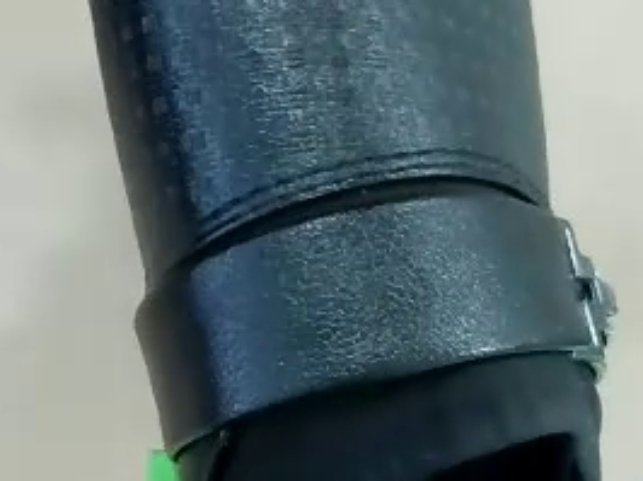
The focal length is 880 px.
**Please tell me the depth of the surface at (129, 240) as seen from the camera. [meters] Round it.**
approximately 0.34m

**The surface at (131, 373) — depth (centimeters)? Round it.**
approximately 34cm

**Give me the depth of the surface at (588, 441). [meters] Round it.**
approximately 0.11m

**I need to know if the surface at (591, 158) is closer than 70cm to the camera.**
yes

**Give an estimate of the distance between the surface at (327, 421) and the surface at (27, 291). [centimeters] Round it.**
approximately 25cm

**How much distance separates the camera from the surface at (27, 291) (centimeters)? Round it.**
approximately 33cm

